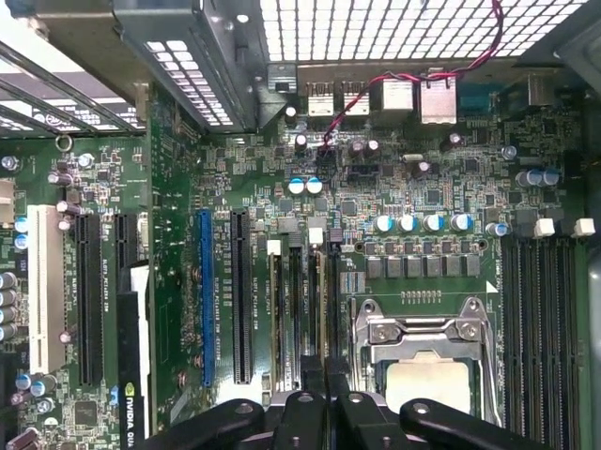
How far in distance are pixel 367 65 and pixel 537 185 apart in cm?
11.3

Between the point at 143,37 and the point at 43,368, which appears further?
the point at 43,368

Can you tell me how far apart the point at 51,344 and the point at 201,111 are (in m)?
0.14

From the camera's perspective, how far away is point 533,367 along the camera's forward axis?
19.6 centimetres

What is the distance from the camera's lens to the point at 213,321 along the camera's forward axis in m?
0.20

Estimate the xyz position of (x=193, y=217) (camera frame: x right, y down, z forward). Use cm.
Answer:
(-5.0, -0.6, 17.8)

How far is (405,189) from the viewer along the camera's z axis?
201 millimetres

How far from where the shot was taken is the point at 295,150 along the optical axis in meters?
0.20

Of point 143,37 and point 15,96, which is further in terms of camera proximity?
point 15,96

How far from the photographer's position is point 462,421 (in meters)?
0.10

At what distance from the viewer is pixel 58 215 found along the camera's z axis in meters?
0.20

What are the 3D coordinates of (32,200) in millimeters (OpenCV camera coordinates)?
(-145, -17, 201)

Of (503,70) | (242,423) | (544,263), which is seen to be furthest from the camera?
(544,263)

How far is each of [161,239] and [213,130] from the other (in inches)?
3.20

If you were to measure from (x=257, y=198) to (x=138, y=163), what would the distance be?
68 millimetres

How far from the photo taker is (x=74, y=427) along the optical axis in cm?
20.0

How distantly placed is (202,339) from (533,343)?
17.4 cm

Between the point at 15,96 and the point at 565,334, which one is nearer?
the point at 15,96

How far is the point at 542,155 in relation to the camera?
20.1 centimetres

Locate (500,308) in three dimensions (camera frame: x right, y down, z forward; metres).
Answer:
(0.109, 0.042, 0.200)

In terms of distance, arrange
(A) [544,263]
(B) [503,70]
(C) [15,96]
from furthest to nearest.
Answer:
(A) [544,263], (B) [503,70], (C) [15,96]

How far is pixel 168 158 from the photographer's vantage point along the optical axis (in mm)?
146

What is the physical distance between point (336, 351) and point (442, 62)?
5.91 inches
